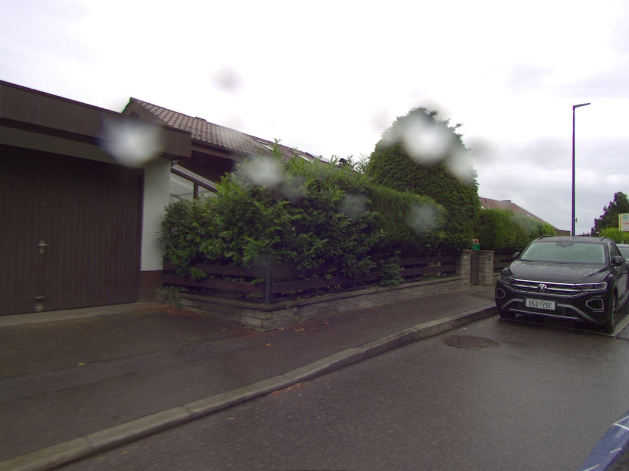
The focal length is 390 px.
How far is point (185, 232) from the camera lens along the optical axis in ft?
22.4

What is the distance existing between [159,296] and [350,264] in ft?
11.3

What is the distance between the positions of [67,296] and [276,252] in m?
3.24

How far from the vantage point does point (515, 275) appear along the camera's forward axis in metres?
6.90

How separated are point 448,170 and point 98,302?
7.73 meters

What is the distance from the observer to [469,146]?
1021 cm

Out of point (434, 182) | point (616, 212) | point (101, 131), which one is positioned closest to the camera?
point (101, 131)

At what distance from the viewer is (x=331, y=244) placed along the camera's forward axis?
6.76 meters

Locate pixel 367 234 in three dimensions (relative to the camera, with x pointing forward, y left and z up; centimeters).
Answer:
(736, -100, 2)

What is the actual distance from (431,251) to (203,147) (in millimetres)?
7514

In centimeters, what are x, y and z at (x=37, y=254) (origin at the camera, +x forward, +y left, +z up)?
(562, 399, -26)

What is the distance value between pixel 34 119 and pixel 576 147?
21.8 meters

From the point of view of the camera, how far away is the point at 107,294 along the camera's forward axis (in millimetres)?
6370

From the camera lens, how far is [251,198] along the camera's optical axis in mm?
5709

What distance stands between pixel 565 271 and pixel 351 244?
3.50 meters

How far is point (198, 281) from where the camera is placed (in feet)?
21.6

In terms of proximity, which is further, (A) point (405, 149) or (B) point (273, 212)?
(A) point (405, 149)

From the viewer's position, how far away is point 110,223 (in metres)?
6.42

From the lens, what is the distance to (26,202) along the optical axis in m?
5.55

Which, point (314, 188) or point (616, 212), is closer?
point (314, 188)

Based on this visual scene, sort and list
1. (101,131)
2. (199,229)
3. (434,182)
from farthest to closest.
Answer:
1. (434,182)
2. (199,229)
3. (101,131)

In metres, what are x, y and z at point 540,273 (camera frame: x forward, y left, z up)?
(6.45, -3.73, -0.60)

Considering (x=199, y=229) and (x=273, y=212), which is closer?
(x=273, y=212)
